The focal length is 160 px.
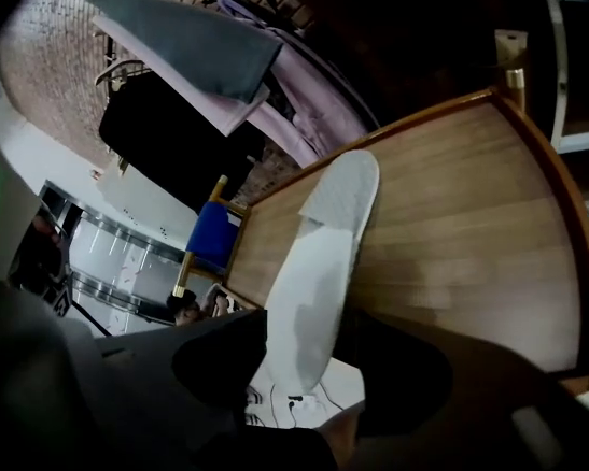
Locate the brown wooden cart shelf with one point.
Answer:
(468, 227)

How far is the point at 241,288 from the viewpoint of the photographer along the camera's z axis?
36.3 centimetres

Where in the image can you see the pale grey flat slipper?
(323, 269)

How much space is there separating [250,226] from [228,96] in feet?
1.037

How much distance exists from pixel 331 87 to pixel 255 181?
999 millimetres

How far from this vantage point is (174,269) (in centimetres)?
219.3

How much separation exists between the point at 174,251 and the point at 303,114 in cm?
258.8

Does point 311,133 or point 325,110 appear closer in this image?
point 325,110

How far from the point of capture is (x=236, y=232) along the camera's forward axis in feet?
1.557

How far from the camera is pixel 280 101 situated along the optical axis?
13.51 inches

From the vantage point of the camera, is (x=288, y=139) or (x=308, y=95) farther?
(x=288, y=139)

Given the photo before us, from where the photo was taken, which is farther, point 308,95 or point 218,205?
point 218,205

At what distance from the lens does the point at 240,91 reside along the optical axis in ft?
0.671

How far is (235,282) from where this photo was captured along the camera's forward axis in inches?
15.74

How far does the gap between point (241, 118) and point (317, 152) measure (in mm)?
247

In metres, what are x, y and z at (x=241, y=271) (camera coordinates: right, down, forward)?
(-0.130, 0.089, 0.392)

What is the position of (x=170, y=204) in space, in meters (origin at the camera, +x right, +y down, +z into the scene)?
(-1.202, -0.289, 1.380)

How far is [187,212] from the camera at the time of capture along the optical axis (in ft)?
4.847

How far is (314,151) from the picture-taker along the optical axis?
1.476 feet
